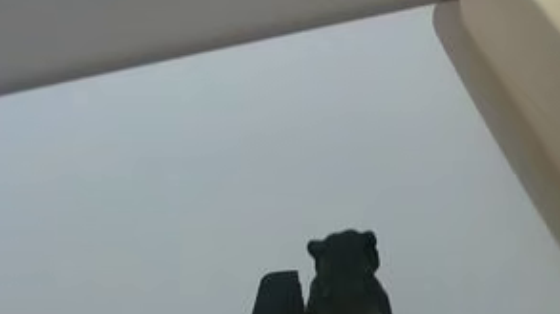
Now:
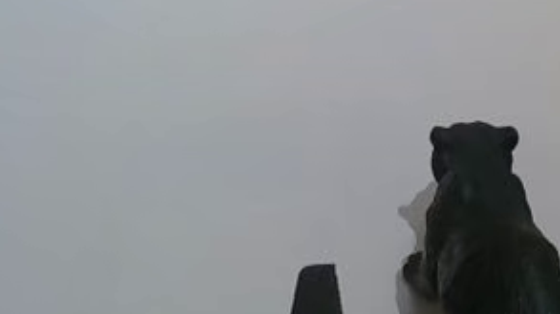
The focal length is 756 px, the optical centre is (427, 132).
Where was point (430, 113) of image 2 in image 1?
[332, 220]
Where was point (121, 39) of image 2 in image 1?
[81, 199]
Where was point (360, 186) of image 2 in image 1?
hidden
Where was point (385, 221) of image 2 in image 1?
out of view
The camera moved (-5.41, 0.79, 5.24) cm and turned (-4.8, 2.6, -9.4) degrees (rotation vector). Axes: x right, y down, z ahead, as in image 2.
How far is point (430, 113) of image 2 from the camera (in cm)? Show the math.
Same point in image 1: (332, 220)
Lens distortion: small
With the camera's turn undone = (332, 220) rotated by (4.8, -2.6, 9.4) degrees = (290, 137)
Shift in x = 290 - 430 = -140 px
Pixels from centre = 290 - 427 = -137 px
Depth = (focal length * move right - pixels from centre * move ahead) / shift = (756 * (-5.41) - (-137) * 5.24) / (-140) = (-4089.96 - (-717.88)) / (-140) = -3372.08 / (-140) = 24.1 cm
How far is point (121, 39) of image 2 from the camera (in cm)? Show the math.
Same point in image 1: (81, 199)
Lens distortion: small
With the camera's turn undone = (81, 199) rotated by (4.8, -2.6, 9.4) degrees = (38, 75)
Shift in x = 38 - 121 = -83 px
Pixels from centre = 38 - 427 = -389 px
Depth = (focal length * move right - pixels from centre * move ahead) / shift = (756 * (-5.41) - (-389) * 5.24) / (-83) = (-4089.96 - (-2038.36)) / (-83) = -2051.6 / (-83) = 24.7 cm
